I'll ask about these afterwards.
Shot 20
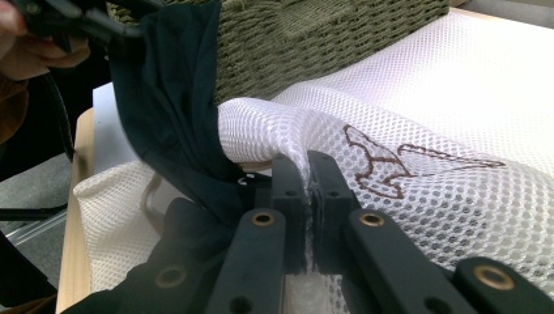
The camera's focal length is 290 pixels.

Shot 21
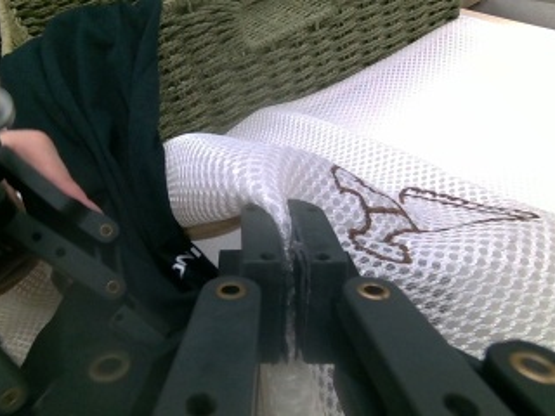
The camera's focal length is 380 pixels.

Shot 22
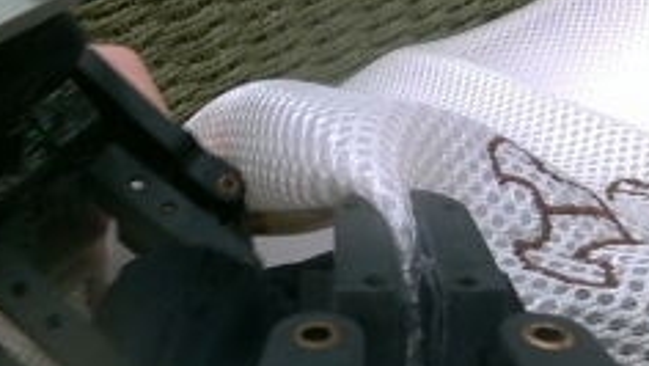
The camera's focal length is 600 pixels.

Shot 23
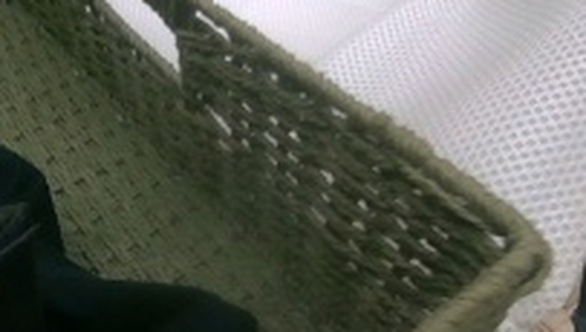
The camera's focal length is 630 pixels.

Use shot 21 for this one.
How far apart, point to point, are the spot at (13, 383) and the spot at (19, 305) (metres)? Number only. 0.12
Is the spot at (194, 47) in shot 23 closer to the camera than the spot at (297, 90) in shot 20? Yes
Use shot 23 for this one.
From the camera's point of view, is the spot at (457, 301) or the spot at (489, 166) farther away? spot at (489, 166)
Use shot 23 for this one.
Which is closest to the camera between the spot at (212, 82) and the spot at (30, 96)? spot at (212, 82)
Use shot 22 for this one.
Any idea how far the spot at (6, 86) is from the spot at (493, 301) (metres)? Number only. 0.10
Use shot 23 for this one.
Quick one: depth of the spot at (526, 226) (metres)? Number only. 0.15
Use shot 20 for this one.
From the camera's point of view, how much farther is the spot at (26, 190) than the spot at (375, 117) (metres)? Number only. 1.23
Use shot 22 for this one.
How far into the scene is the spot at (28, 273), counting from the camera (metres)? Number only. 0.13
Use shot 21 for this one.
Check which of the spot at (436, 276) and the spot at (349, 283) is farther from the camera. spot at (436, 276)
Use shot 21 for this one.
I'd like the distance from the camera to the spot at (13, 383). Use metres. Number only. 0.11
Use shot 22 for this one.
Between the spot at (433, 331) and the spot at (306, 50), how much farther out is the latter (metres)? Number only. 0.21
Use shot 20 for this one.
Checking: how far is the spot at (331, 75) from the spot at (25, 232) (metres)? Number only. 1.58
